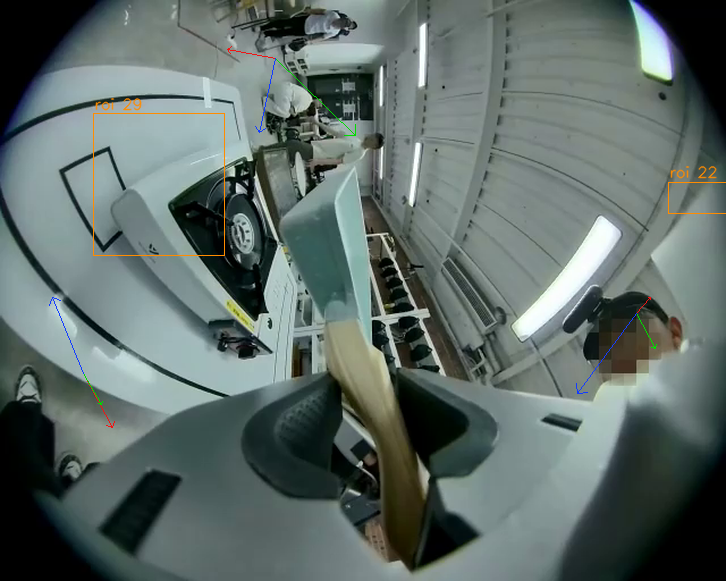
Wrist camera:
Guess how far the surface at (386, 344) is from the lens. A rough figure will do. The picture puts the surface at (386, 344) at a depth of 1.84 m.
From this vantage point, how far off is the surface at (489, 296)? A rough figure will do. Looking through the camera, the surface at (489, 296) is about 2.09 m away.
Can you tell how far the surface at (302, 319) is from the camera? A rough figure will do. From the lens, the surface at (302, 319) is about 1.97 m away.
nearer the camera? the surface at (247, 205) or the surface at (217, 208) Measured from the camera, the closer of the surface at (247, 205) and the surface at (217, 208) is the surface at (217, 208).
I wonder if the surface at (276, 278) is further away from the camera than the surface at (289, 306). no
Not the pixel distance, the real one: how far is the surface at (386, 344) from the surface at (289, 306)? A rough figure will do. A string stretched from the surface at (386, 344) to the surface at (289, 306) would measure 1.40 m.
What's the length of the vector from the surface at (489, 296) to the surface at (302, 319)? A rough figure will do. A straight line from the surface at (489, 296) to the surface at (302, 319) would be 2.51 m long.
